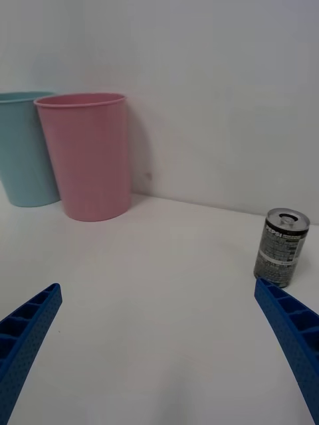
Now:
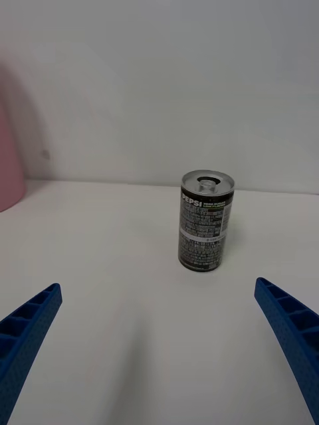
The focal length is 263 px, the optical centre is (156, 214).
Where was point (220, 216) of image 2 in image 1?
[295, 246]
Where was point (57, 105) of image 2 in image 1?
[166, 140]
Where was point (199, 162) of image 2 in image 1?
[278, 195]
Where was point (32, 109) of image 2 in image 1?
[146, 142]
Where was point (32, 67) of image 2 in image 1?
[153, 112]
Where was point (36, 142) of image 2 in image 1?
[144, 166]
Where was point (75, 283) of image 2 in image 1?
[174, 279]
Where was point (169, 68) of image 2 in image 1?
[263, 119]
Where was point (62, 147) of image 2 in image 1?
[164, 171]
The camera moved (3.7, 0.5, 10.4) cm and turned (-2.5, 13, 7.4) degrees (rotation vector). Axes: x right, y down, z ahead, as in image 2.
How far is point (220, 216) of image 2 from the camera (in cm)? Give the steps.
Same point in image 1: (295, 246)
Lens distortion: small
Corrected for the turn = (295, 246) rotated by (2.5, -13, -7.4) degrees = (228, 219)
Disparity in x = 228 − 220 = 8 px, too small to triangulate
Depth by eye ≈ 25.8 cm
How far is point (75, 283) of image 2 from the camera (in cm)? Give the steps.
Same point in image 1: (174, 279)
Lens distortion: small
Corrected for the turn = (174, 279) rotated by (2.5, -13, -7.4) degrees = (122, 268)
Disparity in x = 122 − 75 = 47 px
Pixels from centre = 122 − 156 = -34 px
Depth = (focal length × move right − pixels from centre × move ahead) / disparity = (263 × 3.7 − (-34) × 10.4) / 47 = (973.1 − (-353.6)) / 47 = 1326.7 / 47 = 28.2 cm
